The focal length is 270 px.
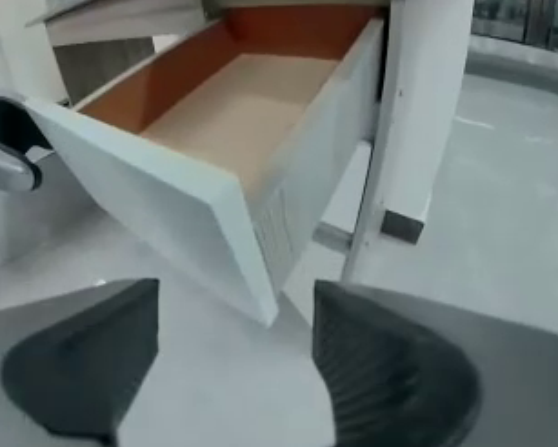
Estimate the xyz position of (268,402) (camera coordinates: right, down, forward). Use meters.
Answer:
(-0.008, 0.259, 0.387)

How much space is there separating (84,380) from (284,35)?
32.5cm

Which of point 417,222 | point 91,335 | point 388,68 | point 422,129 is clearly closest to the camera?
point 91,335

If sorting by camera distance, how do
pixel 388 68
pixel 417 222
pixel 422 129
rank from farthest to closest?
pixel 417 222 > pixel 422 129 > pixel 388 68

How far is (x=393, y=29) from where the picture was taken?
0.589ft

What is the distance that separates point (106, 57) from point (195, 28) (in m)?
0.715

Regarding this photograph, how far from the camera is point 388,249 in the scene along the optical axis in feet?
2.886

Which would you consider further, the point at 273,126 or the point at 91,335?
the point at 273,126

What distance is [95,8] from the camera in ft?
1.014

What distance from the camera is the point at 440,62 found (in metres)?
0.507

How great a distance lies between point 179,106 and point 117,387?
249 mm

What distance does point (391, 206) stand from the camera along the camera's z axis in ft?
2.824

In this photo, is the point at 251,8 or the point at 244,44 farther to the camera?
the point at 244,44

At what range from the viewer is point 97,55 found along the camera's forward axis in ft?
2.174

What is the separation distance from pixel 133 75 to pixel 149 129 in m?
0.056

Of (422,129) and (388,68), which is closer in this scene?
(388,68)

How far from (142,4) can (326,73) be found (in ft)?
0.905

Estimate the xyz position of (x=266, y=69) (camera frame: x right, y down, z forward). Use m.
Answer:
(-0.010, -0.169, 0.273)

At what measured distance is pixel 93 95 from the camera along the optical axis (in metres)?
0.175

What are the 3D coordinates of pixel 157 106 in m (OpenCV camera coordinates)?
(-0.118, -0.111, 0.232)

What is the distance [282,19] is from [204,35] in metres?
0.089

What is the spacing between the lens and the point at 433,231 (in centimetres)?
92.4

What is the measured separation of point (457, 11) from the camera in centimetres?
41.7
